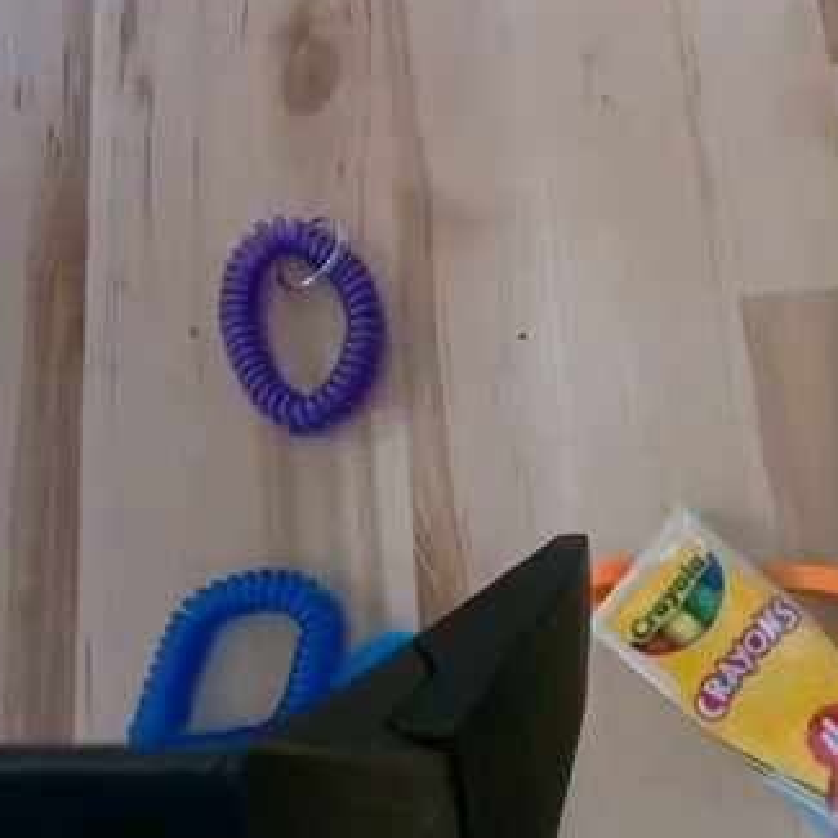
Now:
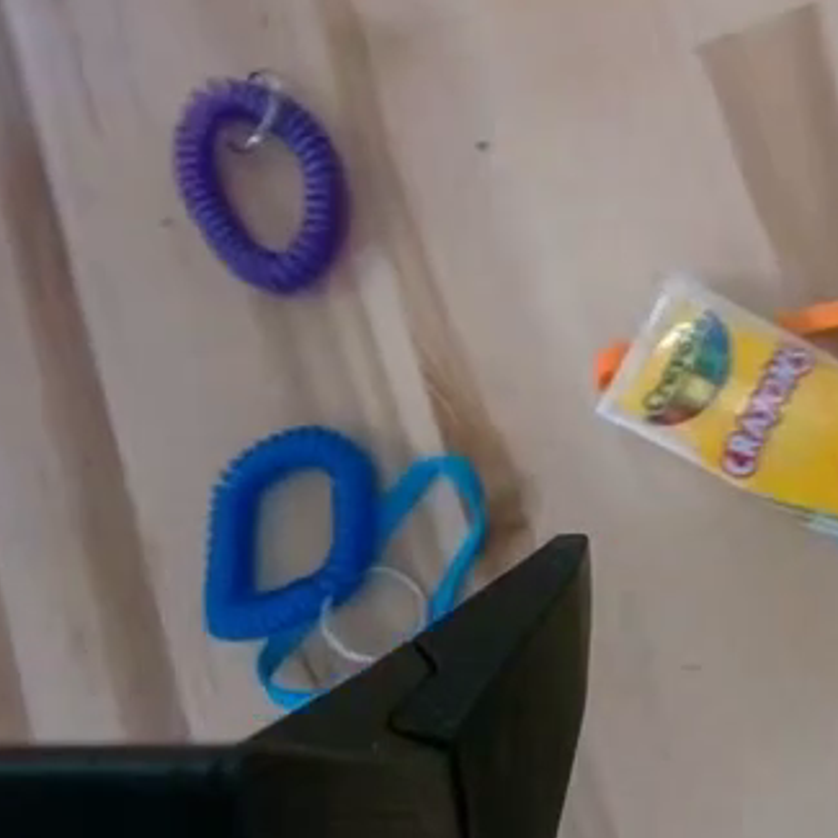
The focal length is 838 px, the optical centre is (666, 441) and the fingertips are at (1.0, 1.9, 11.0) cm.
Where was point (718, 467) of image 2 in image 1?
[690, 706]
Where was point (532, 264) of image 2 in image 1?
[547, 461]
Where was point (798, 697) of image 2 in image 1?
out of view
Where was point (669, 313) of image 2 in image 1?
[671, 544]
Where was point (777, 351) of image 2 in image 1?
[766, 604]
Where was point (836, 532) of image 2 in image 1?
[789, 792]
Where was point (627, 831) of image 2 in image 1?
out of view
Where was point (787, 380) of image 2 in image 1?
[770, 634]
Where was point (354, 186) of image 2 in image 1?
[392, 346]
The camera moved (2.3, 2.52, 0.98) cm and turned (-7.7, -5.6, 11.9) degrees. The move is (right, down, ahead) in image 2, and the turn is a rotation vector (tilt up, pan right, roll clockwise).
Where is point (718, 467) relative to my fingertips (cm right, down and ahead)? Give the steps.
Match in image 1: (690, 706)
Lens distortion: small
With the camera's turn undone = (690, 706) rotated by (7.7, 5.6, -11.9) degrees = (812, 571)
Shift in y = 571 - 467 = 104 px
Pixels from centre = 571 - 441 = 130 px
Depth = (focal length * move down - pixels from centre * move ahead) / shift = (838 * 2.52 - 130 * 0.98) / 104 = (2111.76 - 127.4) / 104 = 1984.36 / 104 = 19.1 cm
Right of the camera = (x - centre x) * depth / focal length = (718 - 666) * 19.1 / 838 = 1.2 cm
Down from the camera = (y - centre y) * depth / focal length = (467 - 441) * 19.1 / 838 = 0.6 cm
Offset = (right, down, depth) - fingertips = (1.2, 0.6, 19.1) - (1.0, 1.9, 11.0) = (0.2, -1.3, 8.1) cm
Between the fingers? no
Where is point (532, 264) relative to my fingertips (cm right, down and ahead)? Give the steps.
Match in image 1: (547, 461)
Lens distortion: small
With the camera's turn undone = (547, 461) rotated by (7.7, 5.6, -11.9) degrees = (624, 365)
Shift in y = 365 - 264 = 101 px
Pixels from centre = 365 - 441 = -76 px
Depth = (focal length * move down - pixels from centre * move ahead) / shift = (838 * 2.52 - (-76) * 0.98) / 101 = (2111.76 - (-74.48)) / 101 = 2186.24 / 101 = 21.6 cm
Right of the camera = (x - centre x) * depth / focal length = (532 - 666) * 21.6 / 838 = -3.5 cm
Down from the camera = (y - centre y) * depth / focal length = (264 - 441) * 21.6 / 838 = -4.6 cm
Offset = (right, down, depth) - fingertips = (-3.5, -4.6, 21.6) - (1.0, 1.9, 11.0) = (-4.5, -6.5, 10.6) cm
Between the fingers? no
